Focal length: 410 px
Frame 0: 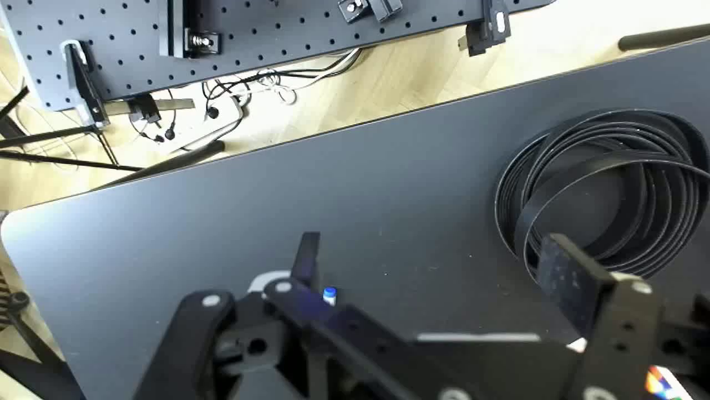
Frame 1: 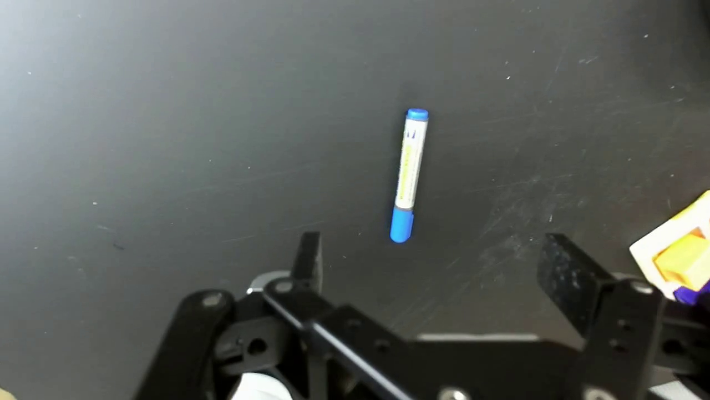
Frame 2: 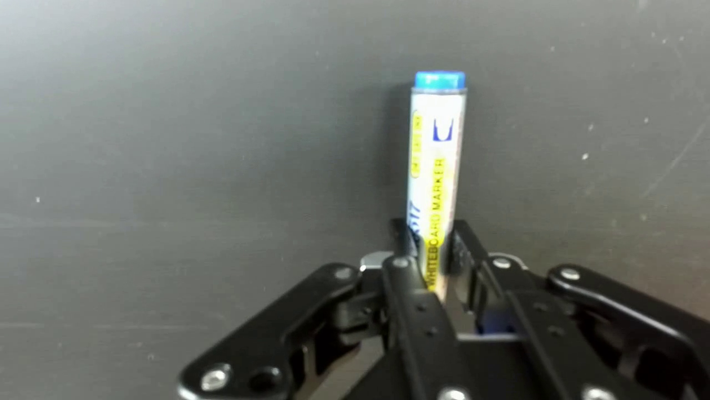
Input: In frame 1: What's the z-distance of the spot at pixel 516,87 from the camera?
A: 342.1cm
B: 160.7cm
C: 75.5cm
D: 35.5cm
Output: D: 35.5cm
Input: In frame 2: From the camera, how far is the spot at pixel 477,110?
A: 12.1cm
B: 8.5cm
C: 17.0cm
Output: C: 17.0cm
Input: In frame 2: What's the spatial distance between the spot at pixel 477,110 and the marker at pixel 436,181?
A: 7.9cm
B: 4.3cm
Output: B: 4.3cm
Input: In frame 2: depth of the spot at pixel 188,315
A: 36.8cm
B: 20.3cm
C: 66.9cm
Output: B: 20.3cm
